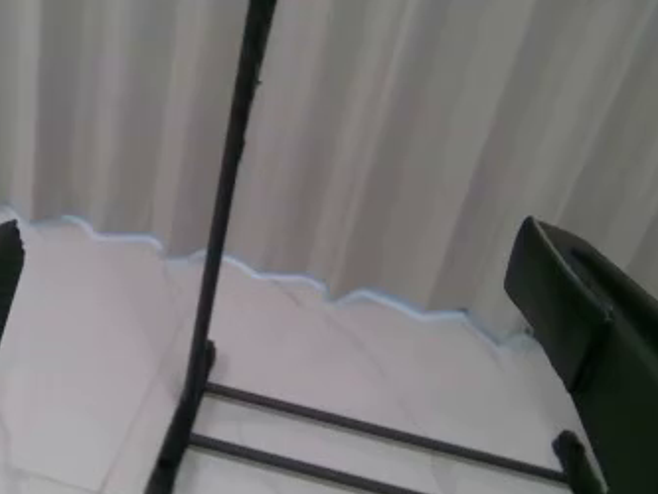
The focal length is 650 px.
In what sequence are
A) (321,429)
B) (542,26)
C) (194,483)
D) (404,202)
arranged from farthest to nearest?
1. (404,202)
2. (542,26)
3. (321,429)
4. (194,483)

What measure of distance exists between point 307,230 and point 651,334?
1441mm

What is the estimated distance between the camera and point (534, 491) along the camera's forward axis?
1.190 metres

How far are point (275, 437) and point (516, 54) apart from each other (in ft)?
2.995

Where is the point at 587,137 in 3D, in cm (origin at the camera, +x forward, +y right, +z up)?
(145.4, 52.8, 22.7)

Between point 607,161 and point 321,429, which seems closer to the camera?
point 321,429

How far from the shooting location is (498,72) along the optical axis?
4.674ft

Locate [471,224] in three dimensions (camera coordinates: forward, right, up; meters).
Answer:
(1.584, 0.323, 0.051)

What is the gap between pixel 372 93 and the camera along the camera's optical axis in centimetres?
144.9

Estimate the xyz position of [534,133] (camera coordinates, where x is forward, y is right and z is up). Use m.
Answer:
(1.497, 0.436, 0.245)

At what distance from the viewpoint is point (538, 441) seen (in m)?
1.332

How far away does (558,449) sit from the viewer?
131.0 centimetres

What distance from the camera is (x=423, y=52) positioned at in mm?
1421

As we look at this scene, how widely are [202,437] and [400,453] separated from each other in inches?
14.32

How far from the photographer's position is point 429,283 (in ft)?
5.354

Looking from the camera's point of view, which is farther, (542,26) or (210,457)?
(542,26)

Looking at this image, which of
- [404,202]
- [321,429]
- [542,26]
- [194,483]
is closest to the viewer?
[194,483]

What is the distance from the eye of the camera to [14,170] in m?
1.508

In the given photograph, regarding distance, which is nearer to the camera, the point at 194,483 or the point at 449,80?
the point at 194,483

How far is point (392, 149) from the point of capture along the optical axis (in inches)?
59.22

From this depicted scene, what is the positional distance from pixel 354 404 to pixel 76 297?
62.0 centimetres

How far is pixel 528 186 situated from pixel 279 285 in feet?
2.003

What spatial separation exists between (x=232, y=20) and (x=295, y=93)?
21.0 centimetres
